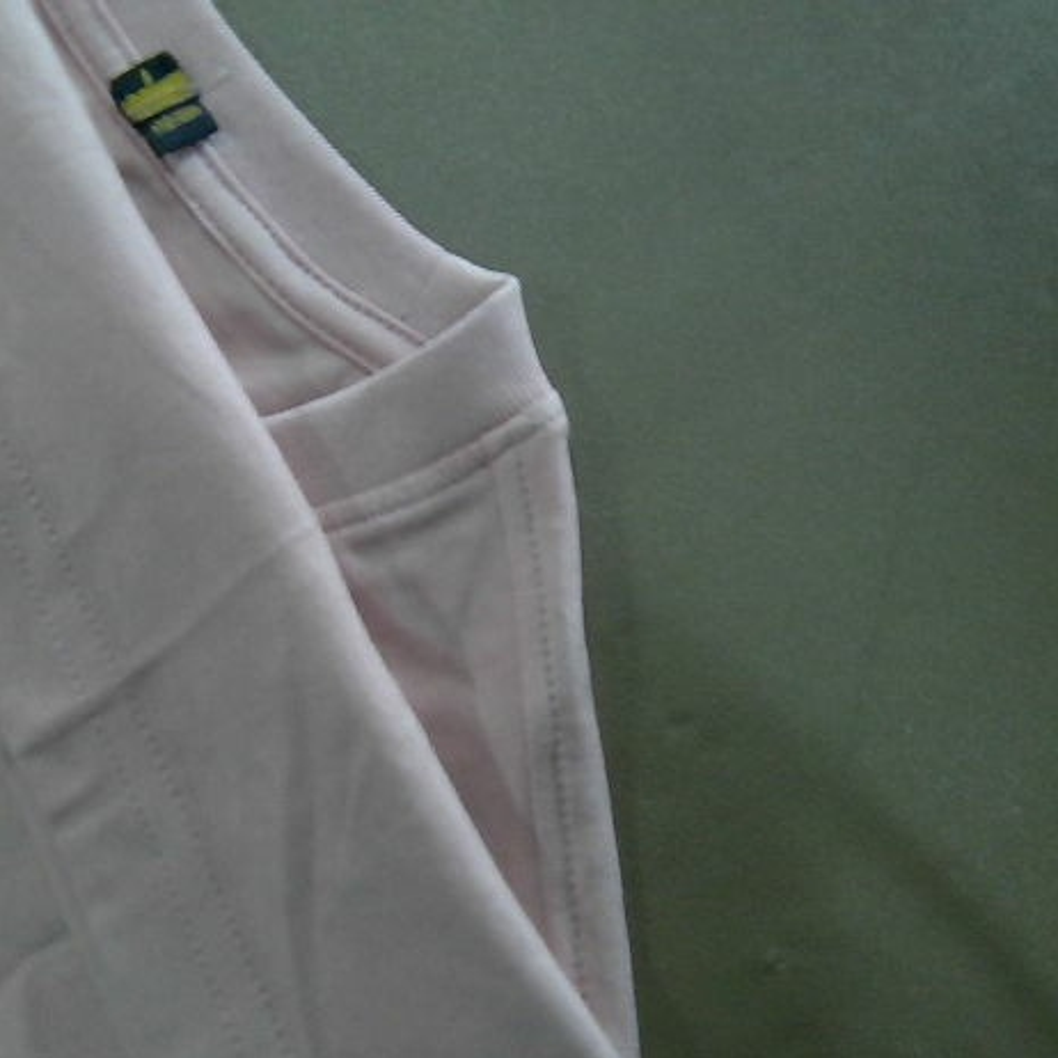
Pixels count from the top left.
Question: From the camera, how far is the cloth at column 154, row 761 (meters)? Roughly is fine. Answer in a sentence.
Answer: In this image, the depth of the cloth at column 154, row 761 is roughly 0.16 m.

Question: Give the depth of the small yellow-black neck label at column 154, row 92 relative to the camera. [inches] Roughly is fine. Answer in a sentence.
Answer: Along the camera's viewing axis, the small yellow-black neck label at column 154, row 92 is 7 in out.

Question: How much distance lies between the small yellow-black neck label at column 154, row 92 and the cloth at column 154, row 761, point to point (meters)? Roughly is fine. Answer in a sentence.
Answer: Going straight from the small yellow-black neck label at column 154, row 92 to the cloth at column 154, row 761 covers 0.11 m.

